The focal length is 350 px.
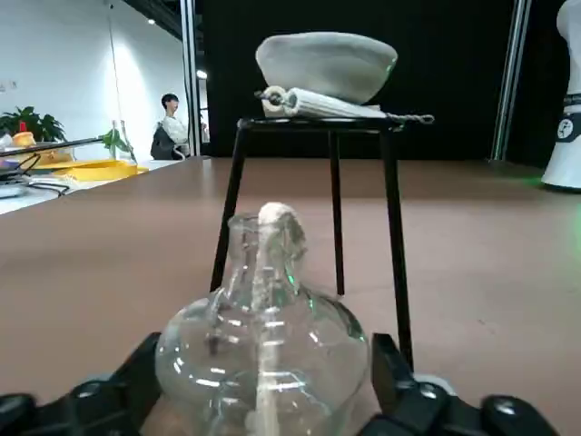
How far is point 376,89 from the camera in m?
0.163

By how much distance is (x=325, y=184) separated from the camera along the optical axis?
0.758m

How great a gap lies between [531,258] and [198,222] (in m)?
0.380

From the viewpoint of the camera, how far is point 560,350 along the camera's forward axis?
20.1cm

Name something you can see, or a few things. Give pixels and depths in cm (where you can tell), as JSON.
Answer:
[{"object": "person", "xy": [170, 127]}, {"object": "white crucible", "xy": [326, 64], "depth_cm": 14.2}, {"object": "white clay triangle", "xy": [318, 104], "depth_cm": 14.1}, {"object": "clear glass alcohol lamp", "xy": [264, 337]}, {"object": "black wire tripod", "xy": [335, 209]}]

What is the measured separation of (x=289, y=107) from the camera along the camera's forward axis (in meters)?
0.141

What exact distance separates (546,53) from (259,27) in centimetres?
93.5

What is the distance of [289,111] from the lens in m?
0.141

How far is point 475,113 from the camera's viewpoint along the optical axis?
1274 mm

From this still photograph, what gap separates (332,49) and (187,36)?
1.289 m

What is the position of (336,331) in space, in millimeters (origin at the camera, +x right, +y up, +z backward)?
(15, -38, -123)

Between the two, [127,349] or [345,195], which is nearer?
[127,349]

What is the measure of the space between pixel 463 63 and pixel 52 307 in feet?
4.565

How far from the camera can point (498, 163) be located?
1218mm

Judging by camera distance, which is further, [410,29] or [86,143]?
[410,29]

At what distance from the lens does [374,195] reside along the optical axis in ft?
2.094

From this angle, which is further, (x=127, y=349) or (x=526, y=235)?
(x=526, y=235)

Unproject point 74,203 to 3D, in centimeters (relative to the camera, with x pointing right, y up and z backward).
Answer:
(-35.4, 3.1, -56.9)
